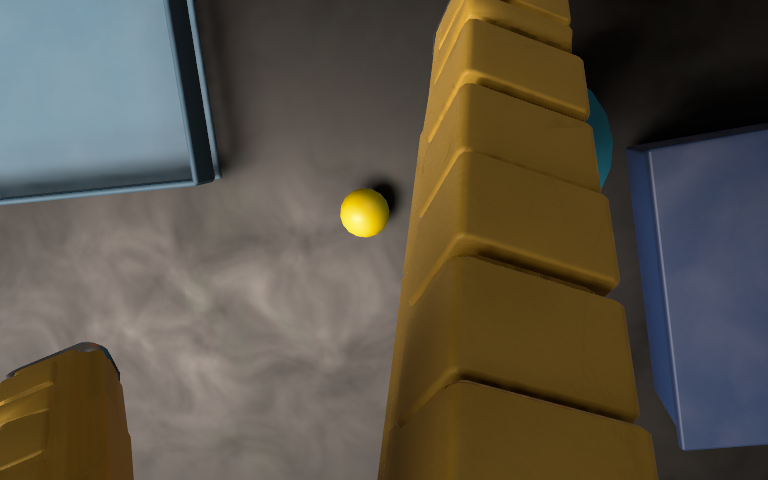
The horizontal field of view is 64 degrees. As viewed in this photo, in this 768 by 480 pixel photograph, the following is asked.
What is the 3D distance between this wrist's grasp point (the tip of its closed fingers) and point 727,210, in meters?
0.24

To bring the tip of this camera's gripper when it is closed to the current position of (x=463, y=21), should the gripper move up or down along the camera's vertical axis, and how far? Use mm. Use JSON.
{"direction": "up", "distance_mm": 48}

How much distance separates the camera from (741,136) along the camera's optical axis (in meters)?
0.30

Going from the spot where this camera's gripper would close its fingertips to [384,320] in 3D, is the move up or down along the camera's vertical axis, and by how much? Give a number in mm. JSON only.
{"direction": "down", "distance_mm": 38}

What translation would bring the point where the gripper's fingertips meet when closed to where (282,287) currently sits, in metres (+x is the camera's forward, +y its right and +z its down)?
(0.288, -0.066, 0.016)

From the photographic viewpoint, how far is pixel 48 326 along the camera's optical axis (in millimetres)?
468

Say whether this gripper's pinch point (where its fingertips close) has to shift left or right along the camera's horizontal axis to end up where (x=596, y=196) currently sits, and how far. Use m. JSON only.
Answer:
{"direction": "right", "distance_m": 0.027}

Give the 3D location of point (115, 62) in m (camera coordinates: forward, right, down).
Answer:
(0.412, -0.182, -0.120)

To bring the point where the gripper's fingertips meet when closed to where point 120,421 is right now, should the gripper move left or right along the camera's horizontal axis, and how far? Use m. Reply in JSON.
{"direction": "left", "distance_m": 0.049}

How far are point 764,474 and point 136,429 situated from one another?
0.45 meters

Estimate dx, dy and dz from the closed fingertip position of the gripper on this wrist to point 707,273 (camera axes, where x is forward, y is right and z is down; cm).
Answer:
(17.1, 17.0, -0.1)

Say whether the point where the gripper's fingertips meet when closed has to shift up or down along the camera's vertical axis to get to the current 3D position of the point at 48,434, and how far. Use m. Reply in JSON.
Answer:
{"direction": "down", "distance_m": 0.018}

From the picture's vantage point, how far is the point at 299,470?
1.494ft

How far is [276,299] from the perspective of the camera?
1.414 ft

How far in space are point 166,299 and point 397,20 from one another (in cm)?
25.5

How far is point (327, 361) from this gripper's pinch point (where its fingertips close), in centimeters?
30.4

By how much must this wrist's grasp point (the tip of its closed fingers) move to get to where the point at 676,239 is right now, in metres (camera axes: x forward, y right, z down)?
(0.170, 0.154, -0.018)

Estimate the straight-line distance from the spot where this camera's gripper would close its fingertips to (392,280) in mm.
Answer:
274

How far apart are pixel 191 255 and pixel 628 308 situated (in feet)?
0.98

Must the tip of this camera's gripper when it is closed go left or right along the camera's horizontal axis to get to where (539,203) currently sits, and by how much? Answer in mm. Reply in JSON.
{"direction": "right", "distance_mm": 20}
